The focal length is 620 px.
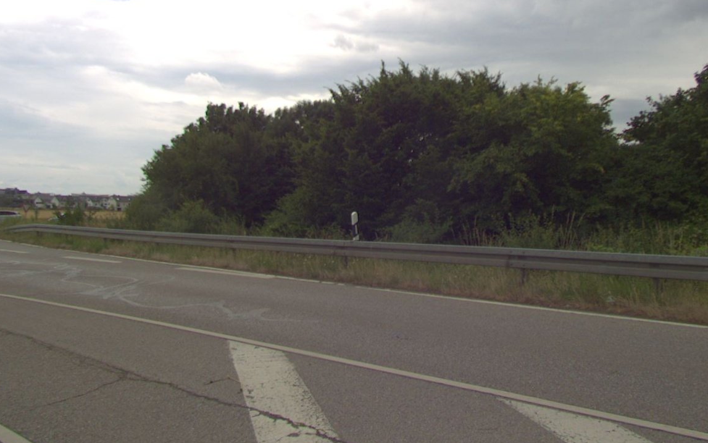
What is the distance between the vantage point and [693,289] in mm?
9853

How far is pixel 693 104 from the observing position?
779 inches

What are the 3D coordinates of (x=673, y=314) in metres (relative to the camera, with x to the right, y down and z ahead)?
(4.03, 1.13, 7.90)

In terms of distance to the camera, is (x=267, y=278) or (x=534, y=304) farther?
(x=267, y=278)

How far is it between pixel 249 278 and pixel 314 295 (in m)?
2.70

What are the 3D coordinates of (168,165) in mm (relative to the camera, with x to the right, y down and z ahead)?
(-9068, -2639, 29896)

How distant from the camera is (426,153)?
20.6m

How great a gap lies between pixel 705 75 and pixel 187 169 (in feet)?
68.2

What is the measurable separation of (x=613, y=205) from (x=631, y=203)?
55 centimetres

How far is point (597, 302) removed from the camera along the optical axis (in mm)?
8697

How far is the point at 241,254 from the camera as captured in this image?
1535 cm

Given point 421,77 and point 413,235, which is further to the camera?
point 421,77

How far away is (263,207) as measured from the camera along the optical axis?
3273cm

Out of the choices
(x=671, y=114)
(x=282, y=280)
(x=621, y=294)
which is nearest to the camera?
(x=621, y=294)

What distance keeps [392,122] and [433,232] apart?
5746 millimetres

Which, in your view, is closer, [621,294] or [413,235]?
[621,294]

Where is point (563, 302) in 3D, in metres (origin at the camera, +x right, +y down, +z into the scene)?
(2.97, 1.11, 8.87)

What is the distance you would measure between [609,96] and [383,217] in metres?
8.16

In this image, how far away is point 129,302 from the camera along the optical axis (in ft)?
31.6

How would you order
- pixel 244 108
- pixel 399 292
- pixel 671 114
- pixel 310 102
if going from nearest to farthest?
pixel 399 292 → pixel 671 114 → pixel 310 102 → pixel 244 108

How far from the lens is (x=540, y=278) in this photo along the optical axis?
1010 centimetres

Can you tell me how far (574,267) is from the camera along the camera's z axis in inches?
363

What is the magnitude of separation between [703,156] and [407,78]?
10772mm
